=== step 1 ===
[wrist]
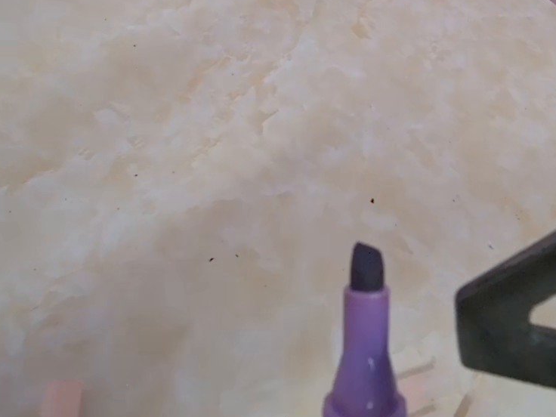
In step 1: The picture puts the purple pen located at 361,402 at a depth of 3.3 inches.
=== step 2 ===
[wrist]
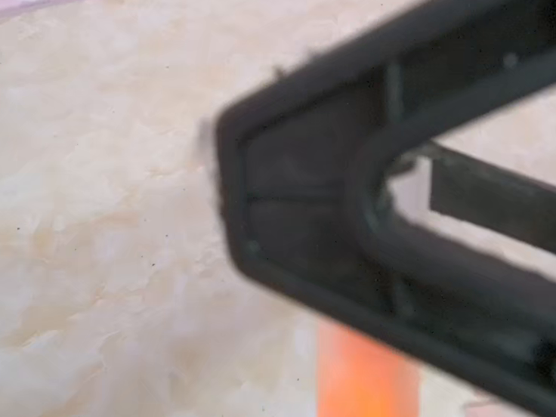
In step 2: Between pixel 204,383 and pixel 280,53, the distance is 11.3 inches.
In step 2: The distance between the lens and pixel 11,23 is 19.2 inches.
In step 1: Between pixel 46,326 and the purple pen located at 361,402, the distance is 9.2 inches.
